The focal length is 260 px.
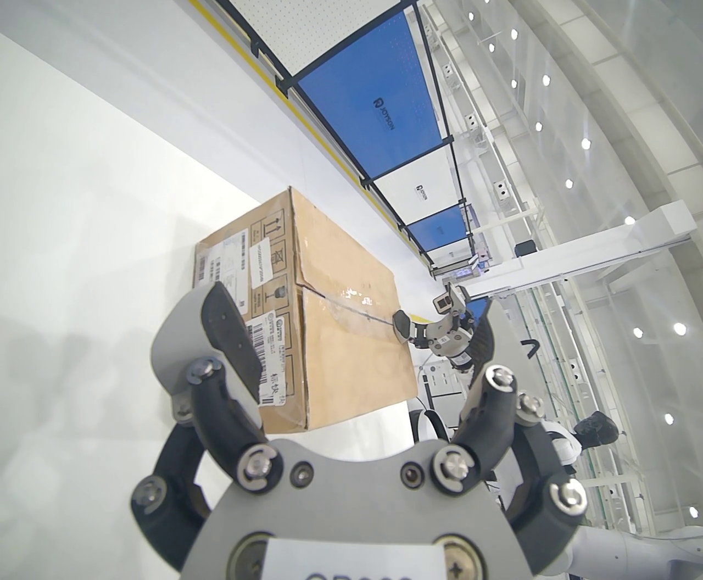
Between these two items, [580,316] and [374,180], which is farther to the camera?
[580,316]

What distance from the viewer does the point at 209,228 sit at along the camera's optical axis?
368mm

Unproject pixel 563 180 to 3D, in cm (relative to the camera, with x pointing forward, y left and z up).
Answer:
(584.2, -478.8, 255.3)

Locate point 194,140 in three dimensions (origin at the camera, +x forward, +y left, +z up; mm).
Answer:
(1142, 736, 678)

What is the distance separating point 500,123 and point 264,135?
22.787 ft

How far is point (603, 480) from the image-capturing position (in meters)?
5.566

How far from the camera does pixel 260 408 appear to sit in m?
0.228

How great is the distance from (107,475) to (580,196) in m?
7.711

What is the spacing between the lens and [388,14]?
66.38 inches

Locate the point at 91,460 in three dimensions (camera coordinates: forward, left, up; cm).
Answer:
(19.9, 22.1, -14.1)

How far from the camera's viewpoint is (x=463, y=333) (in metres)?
0.422

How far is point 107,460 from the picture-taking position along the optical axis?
0.208m

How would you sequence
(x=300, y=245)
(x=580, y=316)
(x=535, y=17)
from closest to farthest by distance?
1. (x=300, y=245)
2. (x=535, y=17)
3. (x=580, y=316)

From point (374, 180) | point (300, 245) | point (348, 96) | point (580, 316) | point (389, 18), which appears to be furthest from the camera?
point (580, 316)

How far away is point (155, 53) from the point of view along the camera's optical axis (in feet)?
3.456

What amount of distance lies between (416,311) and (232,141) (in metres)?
3.172

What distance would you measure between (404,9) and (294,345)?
2472mm

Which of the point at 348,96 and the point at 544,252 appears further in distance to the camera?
the point at 544,252

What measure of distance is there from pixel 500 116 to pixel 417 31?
5866mm

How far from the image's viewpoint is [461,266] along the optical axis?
594.5 centimetres

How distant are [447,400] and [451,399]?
51 millimetres

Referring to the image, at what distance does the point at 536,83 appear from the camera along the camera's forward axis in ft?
17.406
